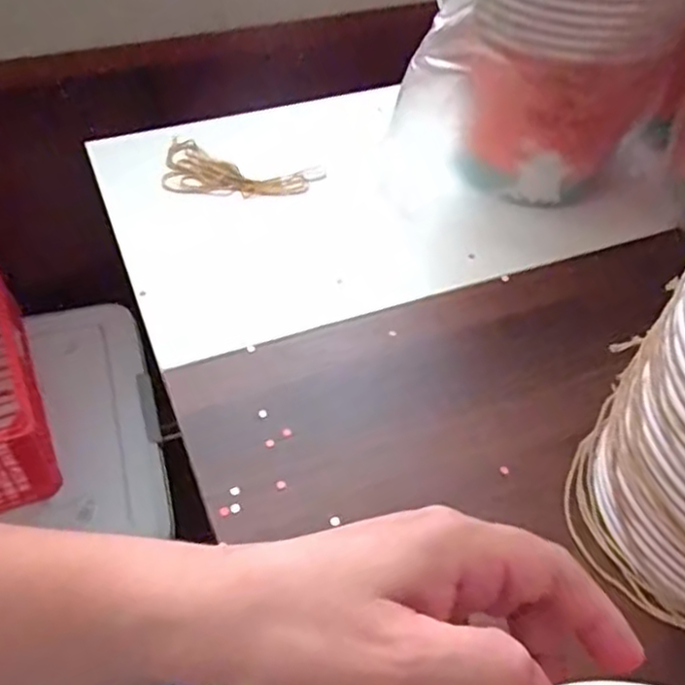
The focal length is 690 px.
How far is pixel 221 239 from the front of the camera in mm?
592

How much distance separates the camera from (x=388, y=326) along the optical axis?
0.48 m

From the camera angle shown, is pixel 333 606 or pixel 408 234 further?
pixel 408 234

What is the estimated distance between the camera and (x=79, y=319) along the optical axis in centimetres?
103.3

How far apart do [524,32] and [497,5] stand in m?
0.03

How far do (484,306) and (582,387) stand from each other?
92mm

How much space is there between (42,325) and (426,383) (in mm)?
771

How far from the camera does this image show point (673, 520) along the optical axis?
1.080 feet

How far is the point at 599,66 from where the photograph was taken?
1.603 feet

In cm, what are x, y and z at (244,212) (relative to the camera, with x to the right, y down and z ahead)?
(-8.3, -10.9, 58.8)

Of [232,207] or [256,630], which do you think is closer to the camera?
[256,630]

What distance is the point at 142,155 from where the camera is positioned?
0.62 metres

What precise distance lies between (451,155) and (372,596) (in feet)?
1.43

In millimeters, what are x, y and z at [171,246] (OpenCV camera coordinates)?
(-145, -81, 592)

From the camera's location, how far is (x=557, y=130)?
0.53 metres

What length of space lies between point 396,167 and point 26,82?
0.44 meters

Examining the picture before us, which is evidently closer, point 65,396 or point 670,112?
point 670,112

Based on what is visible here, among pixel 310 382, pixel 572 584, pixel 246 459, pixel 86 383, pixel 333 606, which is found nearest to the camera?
pixel 333 606

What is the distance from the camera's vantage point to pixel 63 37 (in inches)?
40.44

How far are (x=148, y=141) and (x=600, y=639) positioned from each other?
54.9 centimetres

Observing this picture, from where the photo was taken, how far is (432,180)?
57.1 centimetres

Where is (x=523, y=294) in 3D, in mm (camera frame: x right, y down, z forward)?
(133, -34, 509)

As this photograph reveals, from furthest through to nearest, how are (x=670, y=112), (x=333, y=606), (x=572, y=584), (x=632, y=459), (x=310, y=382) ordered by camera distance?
(x=670, y=112)
(x=310, y=382)
(x=632, y=459)
(x=572, y=584)
(x=333, y=606)
